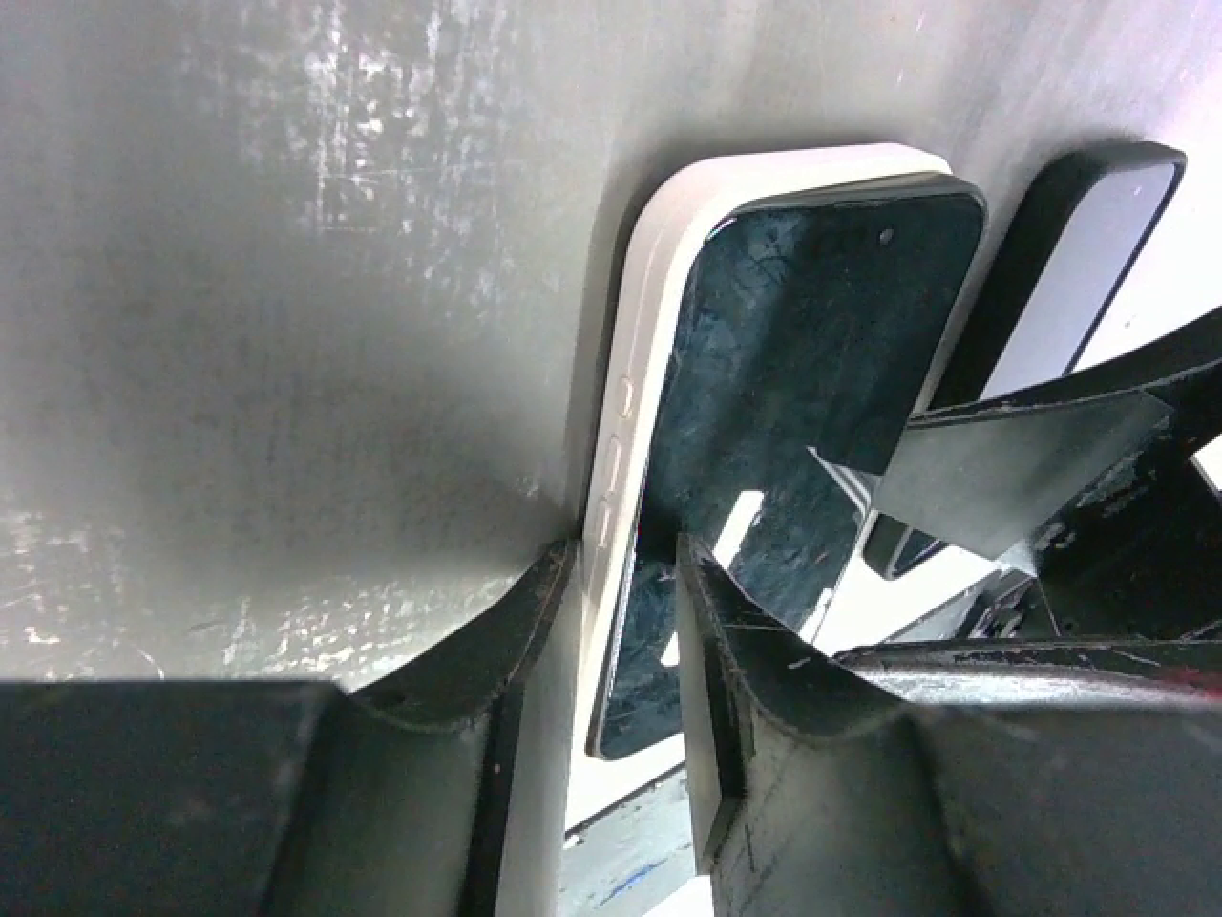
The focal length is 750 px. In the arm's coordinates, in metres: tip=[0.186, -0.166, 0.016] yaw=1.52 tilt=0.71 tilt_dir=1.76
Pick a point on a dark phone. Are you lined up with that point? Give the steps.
Dark phone: pixel (821, 295)
Spot straight below the gripper: (625, 555)
Error right in the image ≈ 0.034 m
Error up in the image ≈ 0.051 m
Image right, in the arm's axes = (cos(yaw), sin(yaw)) = (cos(1.52), sin(1.52)) = (0.051, 0.999)
Image up, in the arm's axes = (-sin(yaw), cos(yaw)) = (-0.999, 0.051)
Move = error right * image right + error up * image up = 0.034 * (0.051, 0.999) + 0.051 * (-0.999, 0.051) = (-0.049, 0.037) m
Target = tip + move = (0.186, -0.166) + (-0.049, 0.037) = (0.137, -0.129) m
Length of the move = sqrt((-0.049)^2 + 0.037^2) = 0.061 m
Lined up (within 0.02 m)? 0.061 >= 0.02, so no
